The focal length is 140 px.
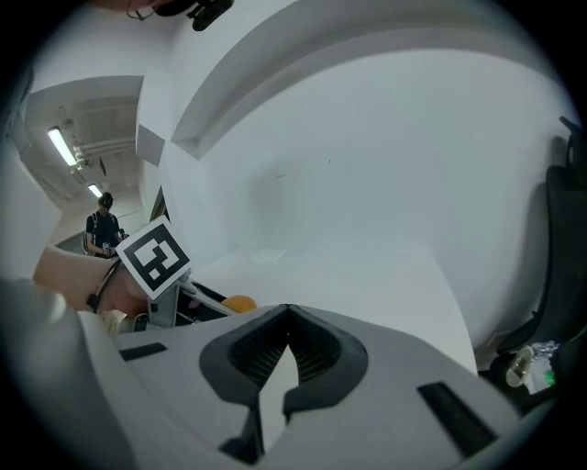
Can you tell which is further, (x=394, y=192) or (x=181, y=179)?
(x=181, y=179)

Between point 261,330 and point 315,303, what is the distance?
8.45 inches

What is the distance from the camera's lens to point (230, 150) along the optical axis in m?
0.53

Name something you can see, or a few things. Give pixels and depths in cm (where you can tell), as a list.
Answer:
- food (241, 301): 22.3 cm
- person (103, 220)

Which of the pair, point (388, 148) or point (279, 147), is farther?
point (279, 147)

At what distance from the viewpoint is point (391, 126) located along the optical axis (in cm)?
23.8

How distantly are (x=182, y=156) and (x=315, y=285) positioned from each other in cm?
96.4

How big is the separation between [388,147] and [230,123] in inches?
24.12

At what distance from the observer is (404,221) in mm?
302

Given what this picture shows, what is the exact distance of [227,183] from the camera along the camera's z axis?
61.5 cm

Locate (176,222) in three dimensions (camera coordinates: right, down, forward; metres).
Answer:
(-0.686, -0.075, 0.673)

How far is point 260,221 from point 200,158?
595 millimetres

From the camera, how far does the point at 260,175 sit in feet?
1.63

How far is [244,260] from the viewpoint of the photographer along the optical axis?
550 mm

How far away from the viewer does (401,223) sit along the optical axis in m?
0.31

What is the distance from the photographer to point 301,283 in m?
0.34

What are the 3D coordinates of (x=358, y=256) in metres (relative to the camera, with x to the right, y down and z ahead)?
(0.195, 0.064, 0.393)

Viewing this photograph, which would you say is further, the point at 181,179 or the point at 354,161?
the point at 181,179
